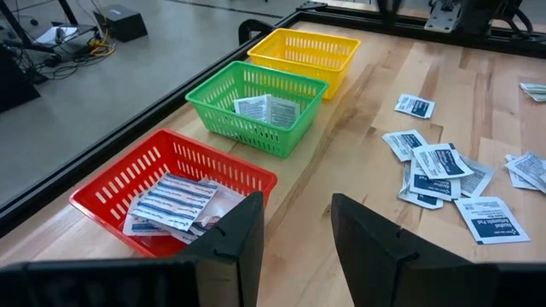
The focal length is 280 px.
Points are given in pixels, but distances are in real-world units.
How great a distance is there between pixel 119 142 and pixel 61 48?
3.158 meters

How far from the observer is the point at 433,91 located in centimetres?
43.1

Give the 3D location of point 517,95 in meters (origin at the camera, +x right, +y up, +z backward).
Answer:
(0.368, 0.093, -0.415)

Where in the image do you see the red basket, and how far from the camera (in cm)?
[175,189], 27.3 cm

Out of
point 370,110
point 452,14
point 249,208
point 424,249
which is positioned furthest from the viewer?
point 452,14

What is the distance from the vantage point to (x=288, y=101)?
0.357 m

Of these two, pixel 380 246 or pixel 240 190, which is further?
pixel 240 190

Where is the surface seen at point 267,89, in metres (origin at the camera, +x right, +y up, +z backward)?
(-0.012, 0.097, -0.406)

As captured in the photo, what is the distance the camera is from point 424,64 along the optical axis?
496mm

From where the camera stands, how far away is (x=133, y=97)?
211.4cm

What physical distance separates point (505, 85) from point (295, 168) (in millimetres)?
378

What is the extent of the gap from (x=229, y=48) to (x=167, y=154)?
259.1cm

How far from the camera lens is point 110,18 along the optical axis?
2.779 metres

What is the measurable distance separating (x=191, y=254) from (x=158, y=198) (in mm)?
222

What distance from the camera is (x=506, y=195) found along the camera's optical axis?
11.32 inches

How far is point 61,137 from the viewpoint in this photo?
179.3cm

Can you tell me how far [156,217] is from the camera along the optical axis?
24.1 centimetres

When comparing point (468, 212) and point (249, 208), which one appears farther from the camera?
point (468, 212)
